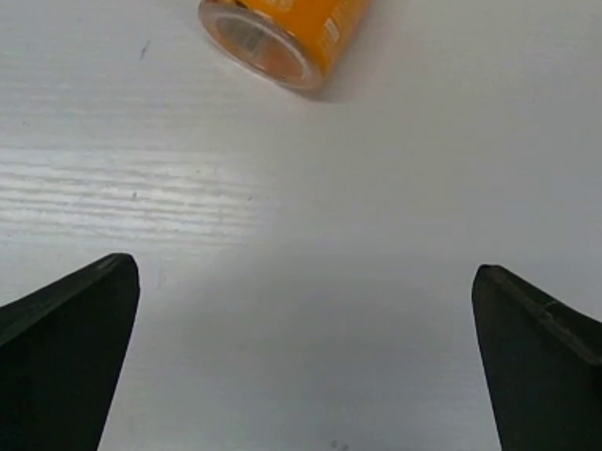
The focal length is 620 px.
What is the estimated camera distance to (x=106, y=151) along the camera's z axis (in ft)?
0.958

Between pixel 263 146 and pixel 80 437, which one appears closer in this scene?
pixel 80 437

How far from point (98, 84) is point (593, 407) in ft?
0.873

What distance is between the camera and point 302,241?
0.300m

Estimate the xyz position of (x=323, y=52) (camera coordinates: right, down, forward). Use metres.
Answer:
(0.009, -0.072, 0.254)

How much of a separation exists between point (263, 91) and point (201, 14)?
50mm

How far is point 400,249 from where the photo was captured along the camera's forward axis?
305 millimetres

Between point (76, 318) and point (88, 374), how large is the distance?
0.014 meters

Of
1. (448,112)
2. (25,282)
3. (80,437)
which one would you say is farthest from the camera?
(448,112)

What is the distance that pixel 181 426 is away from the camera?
0.291 m

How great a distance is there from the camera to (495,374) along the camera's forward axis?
0.427ft

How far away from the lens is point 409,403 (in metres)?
0.302

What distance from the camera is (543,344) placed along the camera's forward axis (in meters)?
0.101

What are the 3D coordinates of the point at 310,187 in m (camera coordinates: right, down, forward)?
(0.005, -0.019, 0.301)

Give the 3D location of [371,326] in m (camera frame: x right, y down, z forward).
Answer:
(0.035, 0.049, 0.302)

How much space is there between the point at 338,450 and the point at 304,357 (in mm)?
47

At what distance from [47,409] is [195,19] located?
9.13 inches

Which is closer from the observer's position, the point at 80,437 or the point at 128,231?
the point at 80,437

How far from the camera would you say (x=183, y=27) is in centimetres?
29.8

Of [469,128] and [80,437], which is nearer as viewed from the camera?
[80,437]

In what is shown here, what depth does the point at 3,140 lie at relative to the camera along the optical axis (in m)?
0.287

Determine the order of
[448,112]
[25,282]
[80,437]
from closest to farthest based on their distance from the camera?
1. [80,437]
2. [25,282]
3. [448,112]

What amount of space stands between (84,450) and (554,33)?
0.300 metres
